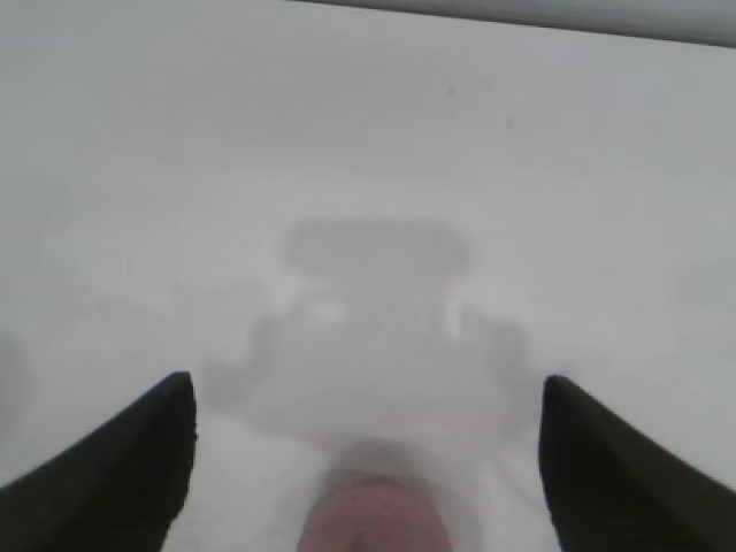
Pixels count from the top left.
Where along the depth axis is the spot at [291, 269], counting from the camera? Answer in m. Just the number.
0.265
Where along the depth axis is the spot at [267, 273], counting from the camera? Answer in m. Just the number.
0.267
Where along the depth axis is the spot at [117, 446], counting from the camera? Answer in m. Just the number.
0.090
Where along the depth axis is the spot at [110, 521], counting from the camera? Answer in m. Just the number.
0.085
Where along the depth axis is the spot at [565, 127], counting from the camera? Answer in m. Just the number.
0.267
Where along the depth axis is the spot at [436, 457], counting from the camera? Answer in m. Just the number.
0.247
